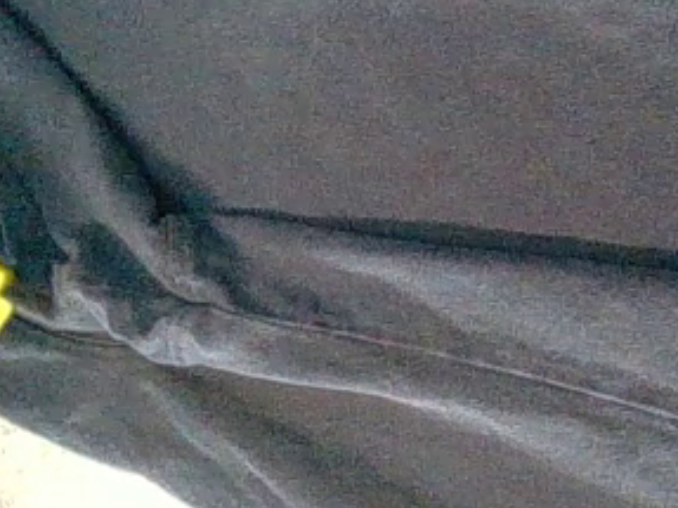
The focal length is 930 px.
What is the distance between the camera and the spot at (608, 76) (inches)? Number only.
Answer: 8.2
What is the distance between the camera and the spot at (509, 199) (inches)? Number only.
Answer: 9.3
What is the distance between the camera and the spot at (414, 171) (inches)? Number only.
Answer: 10.2
What is the distance between the camera and the spot at (499, 374) (inches)? Number only.
Answer: 9.8
What is the distance between the camera and the spot at (133, 407) (inches)? Number only.
Answer: 15.5
What is the distance between the camera and the spot at (225, 369) (inches)? Number only.
Answer: 13.5
